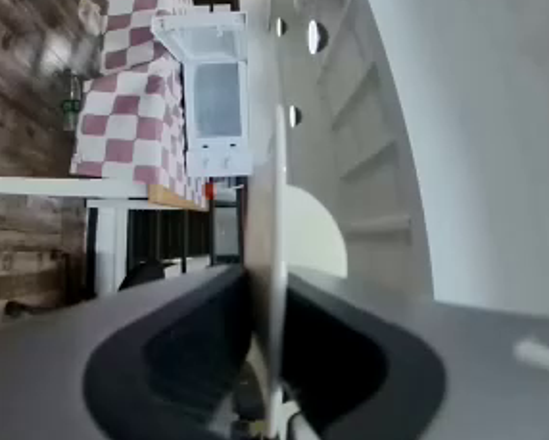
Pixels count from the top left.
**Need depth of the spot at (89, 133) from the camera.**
Roughly 0.706 meters

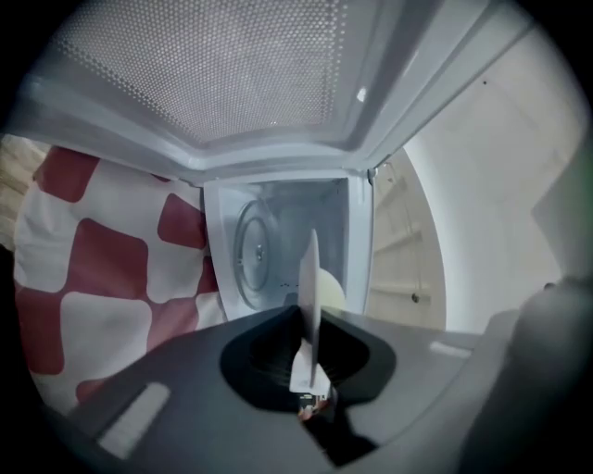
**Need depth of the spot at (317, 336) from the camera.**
Roughly 0.083 meters

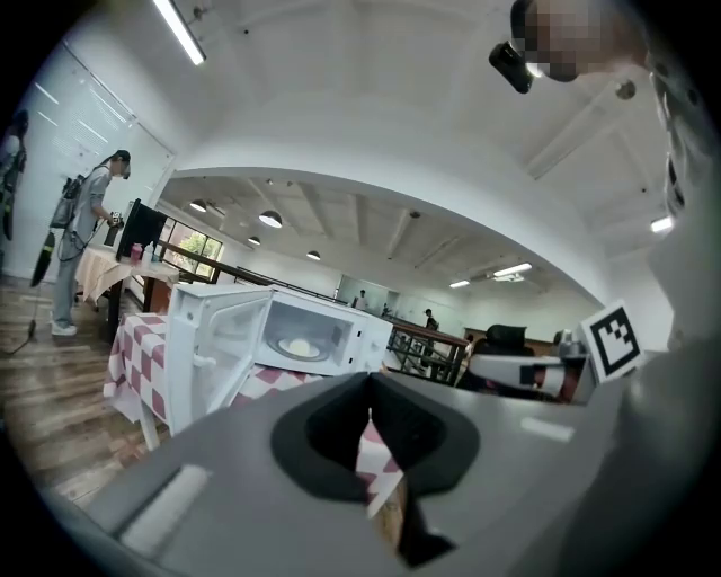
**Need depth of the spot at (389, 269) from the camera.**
Roughly 5.759 meters

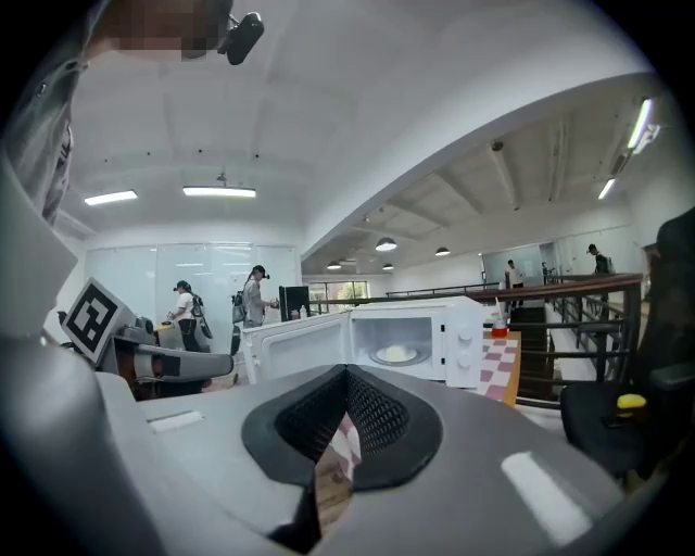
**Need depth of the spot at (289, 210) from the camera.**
Roughly 3.765 meters

